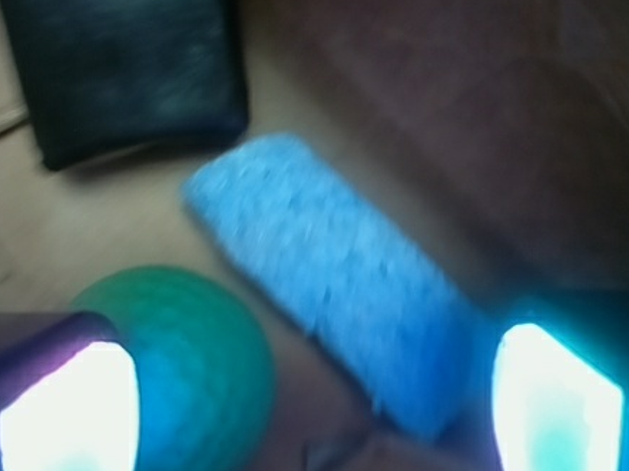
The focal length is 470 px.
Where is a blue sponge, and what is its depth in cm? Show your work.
Pixel: (288, 221)
Endpoints: (228, 153), (466, 400)
Size in the image = sqrt((466 - 228)^2 + (400 - 153)^2) = 343 px
Physical size ≈ 7.7 cm
Depth = focal length * physical size / size in the image = 470 * 7.7 / 343 = 10.6 cm
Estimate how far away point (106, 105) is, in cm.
8.8
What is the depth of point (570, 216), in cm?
11.0
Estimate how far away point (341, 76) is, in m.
0.110
